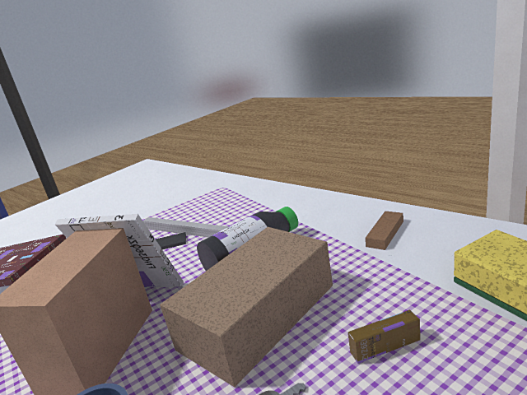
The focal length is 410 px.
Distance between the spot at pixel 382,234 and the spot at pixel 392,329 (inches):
6.3 inches
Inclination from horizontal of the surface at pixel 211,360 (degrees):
90 deg
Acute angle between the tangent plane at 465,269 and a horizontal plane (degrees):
90 deg
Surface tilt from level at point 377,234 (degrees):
1 deg
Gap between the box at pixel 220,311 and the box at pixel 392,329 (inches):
2.2 inches
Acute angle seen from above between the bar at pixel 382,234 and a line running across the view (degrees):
56 deg
